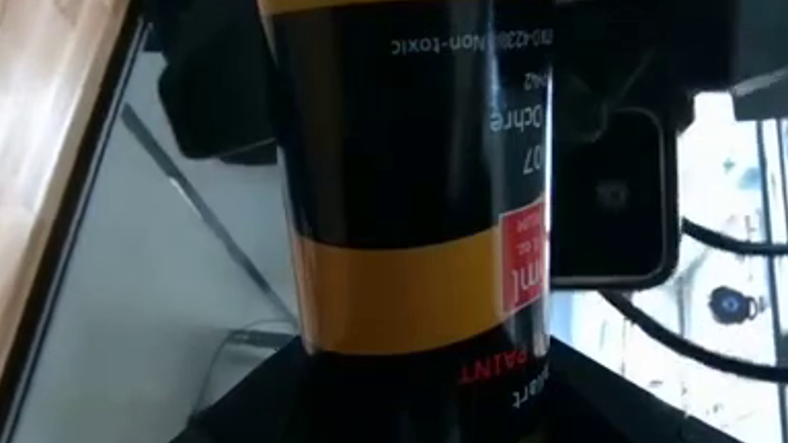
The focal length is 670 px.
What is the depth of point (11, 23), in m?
0.542
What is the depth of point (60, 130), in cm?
61.5
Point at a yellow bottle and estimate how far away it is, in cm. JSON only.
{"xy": [407, 199], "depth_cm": 7.3}
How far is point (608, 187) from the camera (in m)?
0.161
